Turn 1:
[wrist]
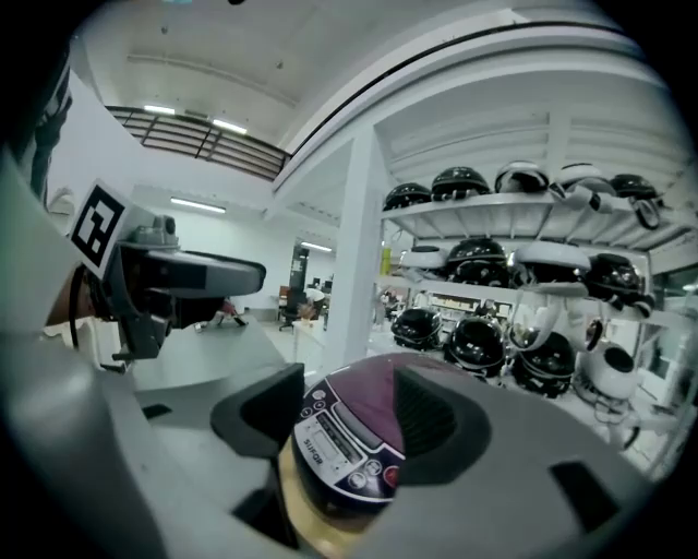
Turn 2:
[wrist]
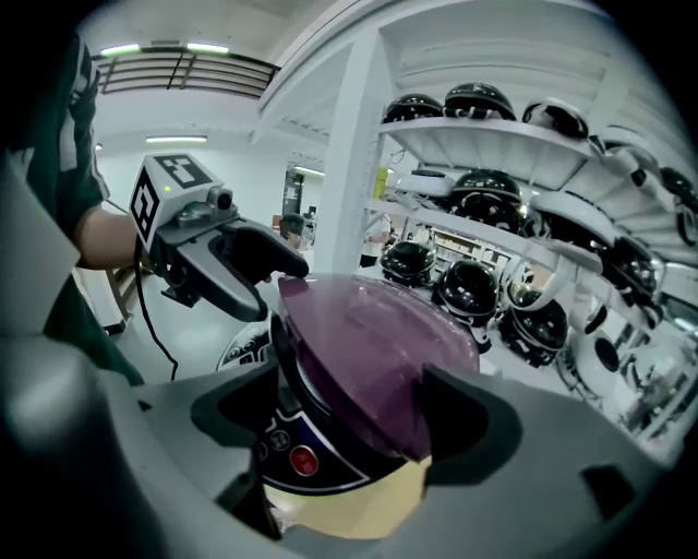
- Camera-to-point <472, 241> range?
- 437.1 centimeters
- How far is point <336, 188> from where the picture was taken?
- 83.4 centimeters
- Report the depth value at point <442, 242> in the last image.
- 493.9 centimeters
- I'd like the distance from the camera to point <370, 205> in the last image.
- 83.1 centimeters
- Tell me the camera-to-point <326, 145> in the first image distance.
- 148.8 centimeters
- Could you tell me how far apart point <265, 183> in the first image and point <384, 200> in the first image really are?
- 289.0 centimeters
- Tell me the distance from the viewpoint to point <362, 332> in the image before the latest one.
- 107.8 centimeters
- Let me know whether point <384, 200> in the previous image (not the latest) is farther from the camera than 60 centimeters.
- yes
